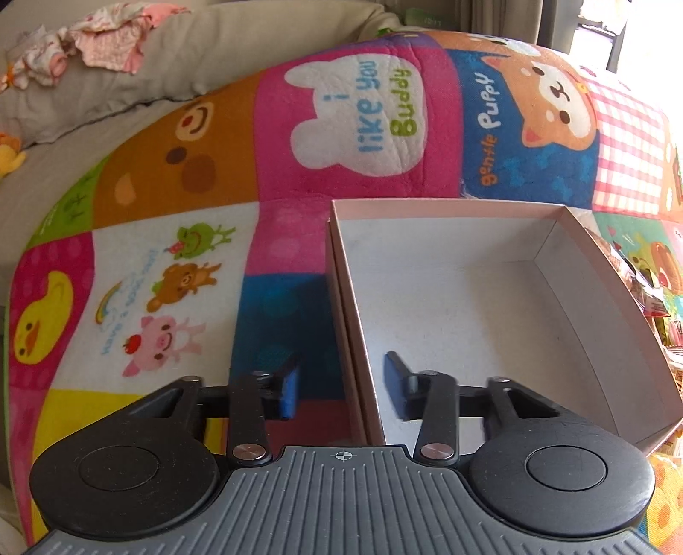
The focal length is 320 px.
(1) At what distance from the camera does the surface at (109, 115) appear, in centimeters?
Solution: 66.8 cm
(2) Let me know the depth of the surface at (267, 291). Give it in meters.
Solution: 0.219 m
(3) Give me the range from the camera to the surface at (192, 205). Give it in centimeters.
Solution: 27.4 cm
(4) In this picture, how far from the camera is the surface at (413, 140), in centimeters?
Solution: 27.4 cm
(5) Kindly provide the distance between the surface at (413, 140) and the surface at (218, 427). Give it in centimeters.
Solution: 27.9 cm
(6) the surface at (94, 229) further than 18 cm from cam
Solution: Yes
